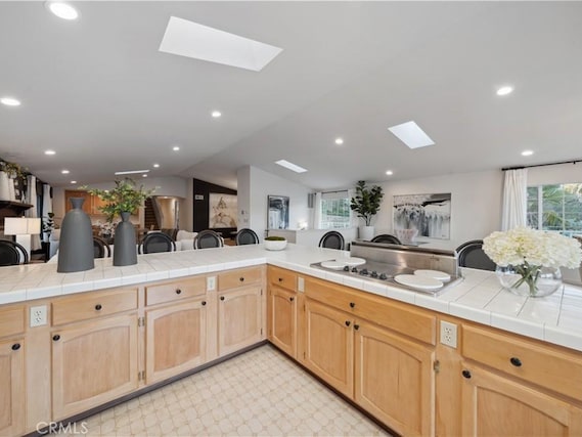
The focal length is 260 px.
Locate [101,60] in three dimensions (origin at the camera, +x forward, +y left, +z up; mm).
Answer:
(1876, 1444, 1199)

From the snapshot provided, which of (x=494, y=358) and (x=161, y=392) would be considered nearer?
(x=494, y=358)

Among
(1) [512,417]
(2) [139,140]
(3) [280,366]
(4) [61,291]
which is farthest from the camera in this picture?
(2) [139,140]

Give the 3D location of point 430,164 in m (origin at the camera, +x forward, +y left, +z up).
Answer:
(5.93, -3.11, 1.22)

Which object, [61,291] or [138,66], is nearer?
[61,291]

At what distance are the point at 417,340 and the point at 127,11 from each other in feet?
8.10

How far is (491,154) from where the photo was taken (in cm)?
508

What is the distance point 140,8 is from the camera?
4.75 feet

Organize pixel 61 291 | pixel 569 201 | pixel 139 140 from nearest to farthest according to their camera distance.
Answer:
pixel 61 291
pixel 139 140
pixel 569 201

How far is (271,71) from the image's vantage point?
2480 mm

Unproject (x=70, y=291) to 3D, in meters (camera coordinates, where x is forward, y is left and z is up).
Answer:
(1.44, 1.30, -0.43)

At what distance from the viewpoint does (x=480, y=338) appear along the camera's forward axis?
119 cm

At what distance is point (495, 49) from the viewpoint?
2.46 m

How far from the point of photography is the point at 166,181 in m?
10.2

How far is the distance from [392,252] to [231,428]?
163 cm

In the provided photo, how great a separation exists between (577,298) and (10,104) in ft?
14.5

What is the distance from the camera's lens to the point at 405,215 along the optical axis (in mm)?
7329

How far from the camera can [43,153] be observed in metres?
3.97

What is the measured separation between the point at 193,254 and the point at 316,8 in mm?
2215

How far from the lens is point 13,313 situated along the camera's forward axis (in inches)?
50.8

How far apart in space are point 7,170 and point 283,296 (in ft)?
16.4

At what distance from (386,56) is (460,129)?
249 centimetres

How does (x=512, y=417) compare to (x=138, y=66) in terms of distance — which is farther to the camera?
(x=138, y=66)
